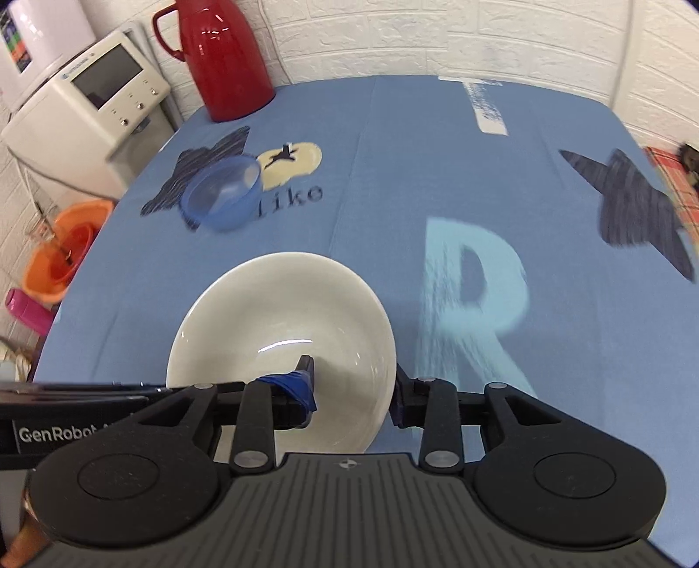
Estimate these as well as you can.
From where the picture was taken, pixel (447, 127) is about 39.6cm away.
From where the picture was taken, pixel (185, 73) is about 55.1cm away.
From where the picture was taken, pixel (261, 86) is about 50.0cm away.
